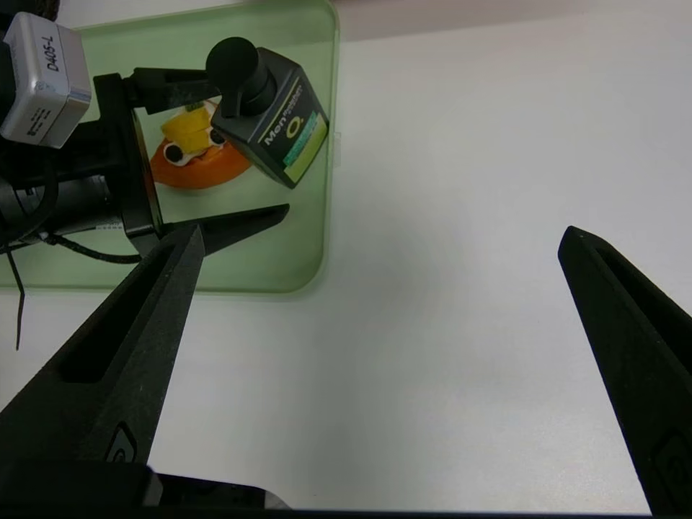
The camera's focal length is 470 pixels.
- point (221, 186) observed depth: 40.4 centimetres
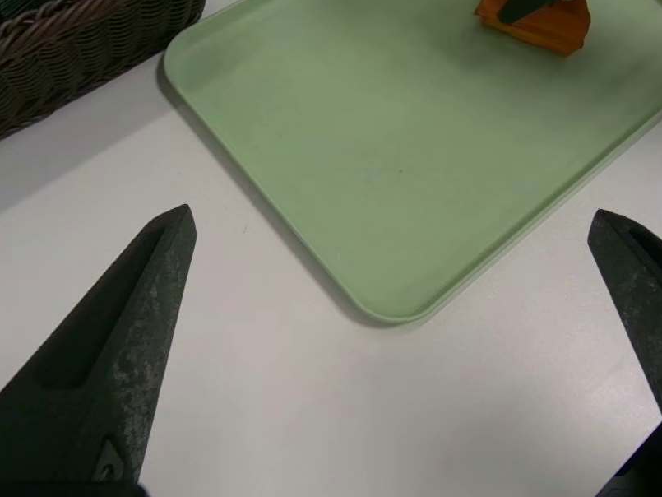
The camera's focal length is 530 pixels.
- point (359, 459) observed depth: 30.3 centimetres
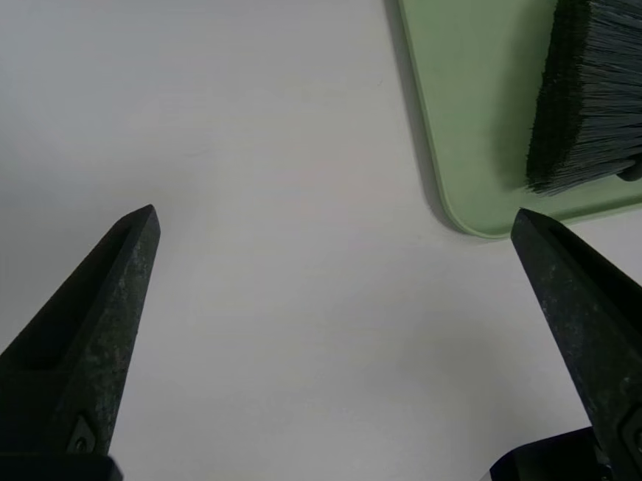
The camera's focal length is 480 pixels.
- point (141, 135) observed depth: 29.7 centimetres
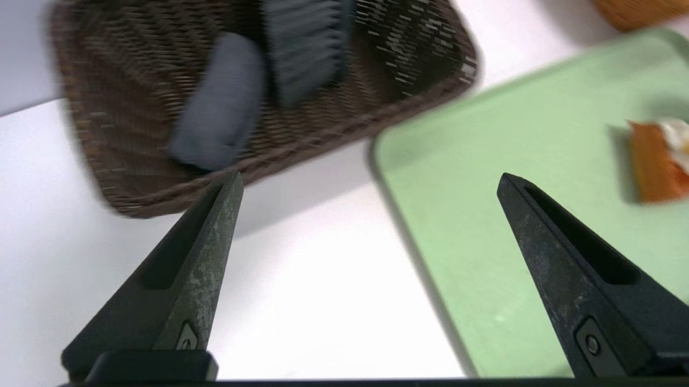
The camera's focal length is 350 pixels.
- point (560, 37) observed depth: 39.8 centimetres
